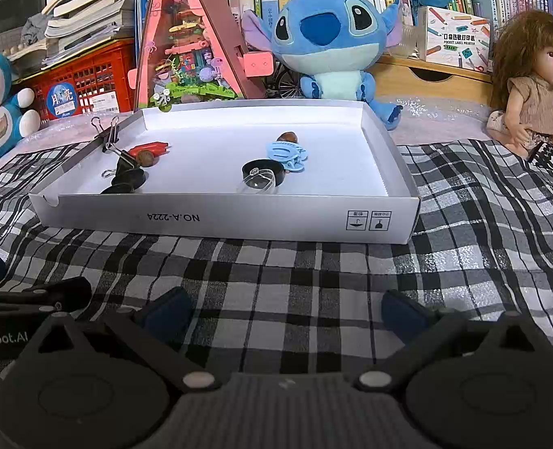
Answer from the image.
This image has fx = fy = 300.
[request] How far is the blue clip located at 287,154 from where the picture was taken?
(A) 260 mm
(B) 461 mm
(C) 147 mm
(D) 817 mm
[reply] (A)
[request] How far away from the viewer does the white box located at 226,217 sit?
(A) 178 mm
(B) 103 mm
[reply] (A)
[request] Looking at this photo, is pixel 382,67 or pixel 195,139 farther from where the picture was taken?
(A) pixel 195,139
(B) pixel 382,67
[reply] (B)
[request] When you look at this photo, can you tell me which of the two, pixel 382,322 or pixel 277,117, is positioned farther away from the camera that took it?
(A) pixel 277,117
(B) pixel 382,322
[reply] (A)
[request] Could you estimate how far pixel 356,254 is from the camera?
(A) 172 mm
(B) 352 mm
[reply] (A)
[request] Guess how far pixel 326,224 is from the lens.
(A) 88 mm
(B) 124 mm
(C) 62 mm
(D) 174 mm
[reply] (D)
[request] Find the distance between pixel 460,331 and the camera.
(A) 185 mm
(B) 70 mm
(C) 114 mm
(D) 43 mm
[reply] (B)
